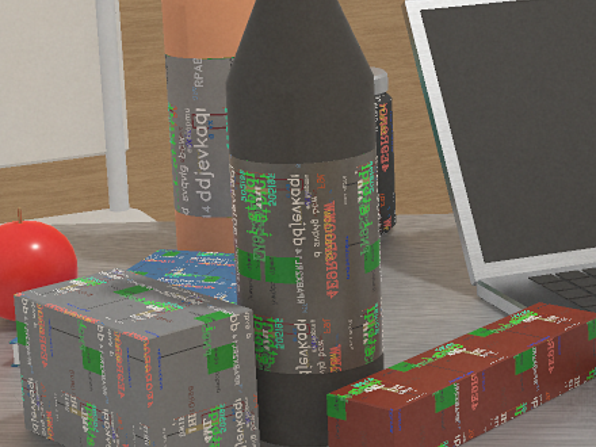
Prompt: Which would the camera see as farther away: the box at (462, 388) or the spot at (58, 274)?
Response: spot at (58, 274)

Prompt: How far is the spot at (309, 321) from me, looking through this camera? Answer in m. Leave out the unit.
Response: 0.962

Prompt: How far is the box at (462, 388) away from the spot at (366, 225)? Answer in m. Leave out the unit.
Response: 0.096

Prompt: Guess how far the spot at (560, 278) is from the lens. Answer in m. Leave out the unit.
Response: 1.218

